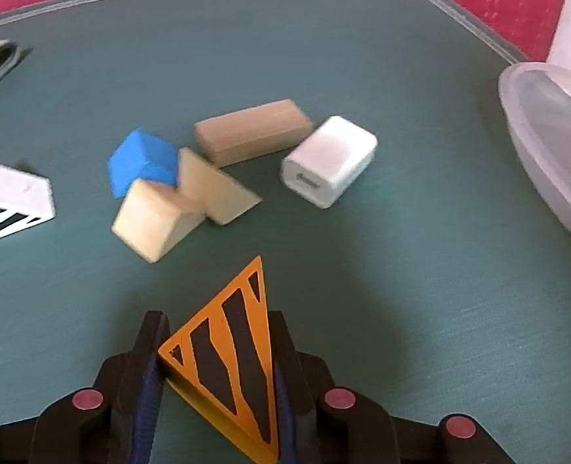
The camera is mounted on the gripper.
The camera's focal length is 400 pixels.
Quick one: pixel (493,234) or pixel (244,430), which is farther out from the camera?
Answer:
pixel (493,234)
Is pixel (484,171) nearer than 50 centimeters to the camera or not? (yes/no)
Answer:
yes
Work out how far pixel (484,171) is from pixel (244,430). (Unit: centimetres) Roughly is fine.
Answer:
roughly 22 centimeters
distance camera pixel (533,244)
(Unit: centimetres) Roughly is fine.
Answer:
roughly 20 centimeters
